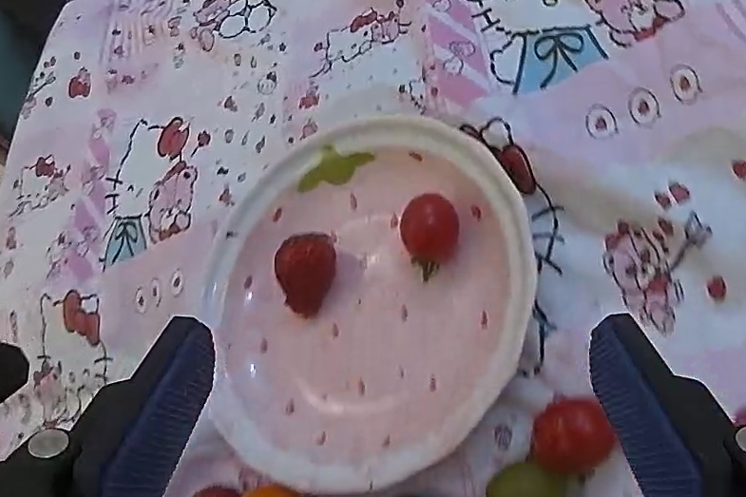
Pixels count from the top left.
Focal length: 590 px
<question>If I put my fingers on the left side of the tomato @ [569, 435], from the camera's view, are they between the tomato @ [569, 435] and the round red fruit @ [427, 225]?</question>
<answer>Yes.</answer>
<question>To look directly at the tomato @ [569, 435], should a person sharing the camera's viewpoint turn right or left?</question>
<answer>Right.</answer>
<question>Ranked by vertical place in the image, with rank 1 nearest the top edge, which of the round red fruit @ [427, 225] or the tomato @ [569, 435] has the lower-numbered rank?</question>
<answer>The round red fruit.</answer>
